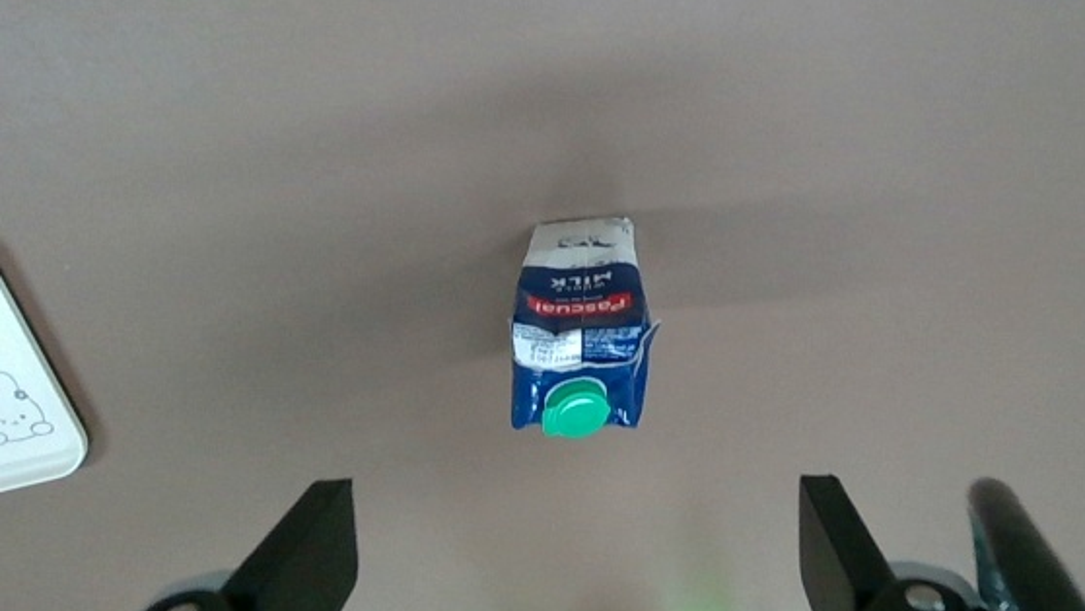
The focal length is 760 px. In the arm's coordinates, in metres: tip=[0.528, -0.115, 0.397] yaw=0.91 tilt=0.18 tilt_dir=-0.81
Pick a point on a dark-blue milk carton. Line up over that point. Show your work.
Dark-blue milk carton: pixel (580, 327)
Spot straight below the gripper: (620, 137)
Offset right in the image ≈ -0.016 m
Offset up in the image ≈ -0.061 m
Image right, in the arm's axes = (cos(yaw), sin(yaw)) = (cos(0.91), sin(0.91)) = (0.614, 0.790)
Image up, in the arm's axes = (-sin(yaw), cos(yaw)) = (-0.790, 0.614)
Move = offset right × image right + offset up × image up = -0.016 × (0.614, 0.790) + (-0.061) × (-0.790, 0.614) = (0.038, -0.050) m
New position = tip + move = (0.528, -0.115) + (0.038, -0.050) = (0.566, -0.165) m
Length of the move = √(0.038² + (-0.050)²) = 0.063 m
Already lined up (within 0.02 m)? 0.063 ≥ 0.02, so no
